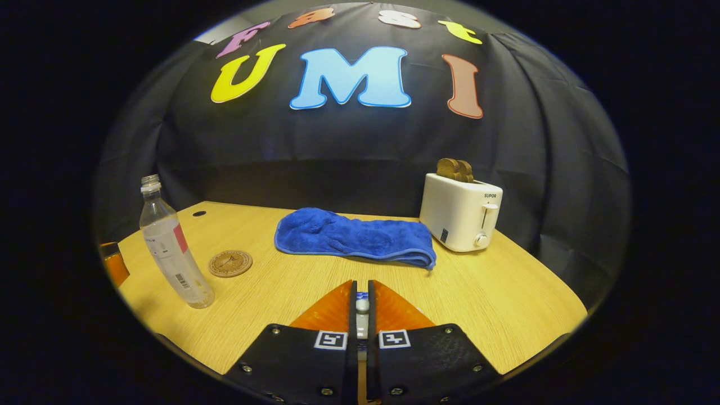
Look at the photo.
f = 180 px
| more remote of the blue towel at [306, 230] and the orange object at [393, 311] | The blue towel. |
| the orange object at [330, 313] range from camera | 94 mm. |
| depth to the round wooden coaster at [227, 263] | 247 mm. |
